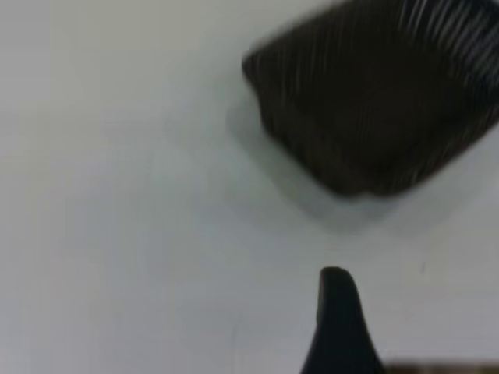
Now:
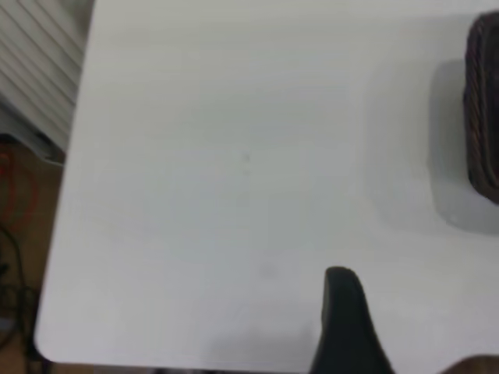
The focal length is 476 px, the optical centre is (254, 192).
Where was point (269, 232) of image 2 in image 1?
[182, 222]
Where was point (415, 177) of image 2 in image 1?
hidden
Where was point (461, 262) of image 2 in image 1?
[378, 263]
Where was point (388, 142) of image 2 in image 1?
hidden
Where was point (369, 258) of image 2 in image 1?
[287, 254]
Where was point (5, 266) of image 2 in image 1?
out of view
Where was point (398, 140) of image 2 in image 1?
hidden
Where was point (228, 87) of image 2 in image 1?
[150, 77]
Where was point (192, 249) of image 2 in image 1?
[92, 236]
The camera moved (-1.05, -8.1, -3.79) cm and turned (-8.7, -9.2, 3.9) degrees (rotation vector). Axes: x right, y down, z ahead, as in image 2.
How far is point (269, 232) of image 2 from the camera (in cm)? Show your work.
Same point in image 1: (182, 222)
Lens distortion: small
With the camera's turn undone = (182, 222) rotated by (8.7, 9.2, -3.9) degrees = (259, 152)
Parallax in y = 152 - 232 = -80 px
Pixels from centre = 152 - 192 = -40 px
Depth = (focal length * move down - pixels from centre * move ahead) / parallax = (476 * (-8.1) - (-40) * (-3.79)) / (-80) = (-3855.6 - 151.6) / (-80) = -4007.2 / (-80) = 50.1 cm
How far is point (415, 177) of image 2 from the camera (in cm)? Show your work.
Same point in image 1: hidden, so can't triangulate
Estimated depth ≈ 51.2 cm
